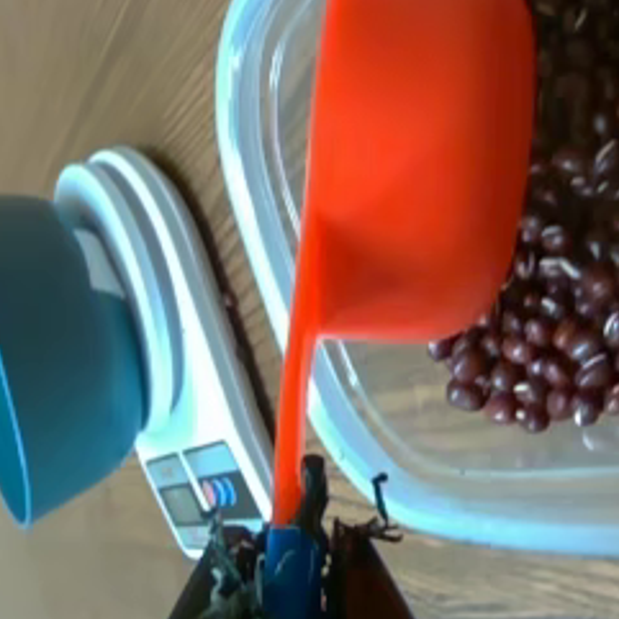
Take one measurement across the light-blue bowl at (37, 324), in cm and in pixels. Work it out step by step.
Actual size: about 14.0 cm
Edges: (3, 195), (83, 490)
Size in the image = sqrt((83 - 3)^2 + (490 - 195)^2) = 306 px
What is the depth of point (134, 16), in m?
0.411
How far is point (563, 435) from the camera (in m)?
0.157
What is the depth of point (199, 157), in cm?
38.3
